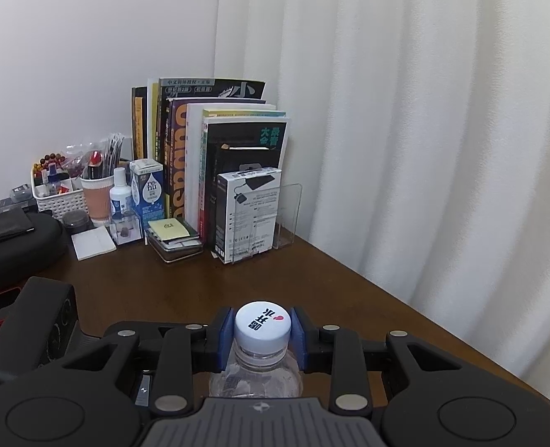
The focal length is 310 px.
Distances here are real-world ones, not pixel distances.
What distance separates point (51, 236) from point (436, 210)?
0.635 m

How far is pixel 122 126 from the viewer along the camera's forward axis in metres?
0.688

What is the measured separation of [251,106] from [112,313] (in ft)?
1.355

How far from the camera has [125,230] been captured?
1.689ft

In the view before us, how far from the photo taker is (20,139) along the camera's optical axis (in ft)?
1.749

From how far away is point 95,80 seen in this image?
1.965 feet

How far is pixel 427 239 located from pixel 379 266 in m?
0.096

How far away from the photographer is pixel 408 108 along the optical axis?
15.96 inches

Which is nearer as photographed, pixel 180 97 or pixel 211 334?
pixel 211 334

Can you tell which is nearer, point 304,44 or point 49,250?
point 49,250

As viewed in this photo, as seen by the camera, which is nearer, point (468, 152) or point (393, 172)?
point (468, 152)

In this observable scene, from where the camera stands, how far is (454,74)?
35.1 cm

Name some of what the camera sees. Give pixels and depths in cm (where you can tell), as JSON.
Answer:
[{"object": "white cap", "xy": [262, 325], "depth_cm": 12.0}, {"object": "black case", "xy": [11, 244], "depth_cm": 37.2}, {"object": "clear stand", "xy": [287, 214]}, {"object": "white box", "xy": [249, 214], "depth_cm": 48.3}]

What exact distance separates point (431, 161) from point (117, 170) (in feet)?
1.760

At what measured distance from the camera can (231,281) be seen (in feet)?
1.534

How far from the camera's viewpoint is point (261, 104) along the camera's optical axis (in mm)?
547

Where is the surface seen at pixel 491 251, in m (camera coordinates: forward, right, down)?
(0.362, 0.310, 0.036)

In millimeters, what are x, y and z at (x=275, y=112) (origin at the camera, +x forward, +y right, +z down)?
(526, 2, -197)
